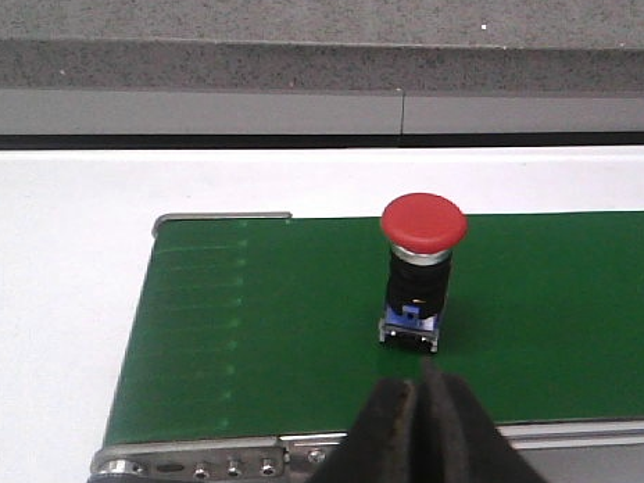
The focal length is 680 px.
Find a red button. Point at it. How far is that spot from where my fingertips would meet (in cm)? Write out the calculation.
Where the fingertips would meet: pixel (413, 462), depth ≈ 11.6 cm
Red button: pixel (422, 222), depth ≈ 29.5 cm
Ahead = object depth - fingertip depth = 29.5 - 11.6 = 17.9 cm
Right of the fingertips ≈ 0.3 cm
Down from the fingertips ≈ -5.2 cm
Straight-line distance = √(ahead² + right² + down²) = √(17.9² + 0.3² + (-5.2)²) = 18.6 cm
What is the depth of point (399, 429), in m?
0.091
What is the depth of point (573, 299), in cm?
37.8
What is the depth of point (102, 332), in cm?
42.3
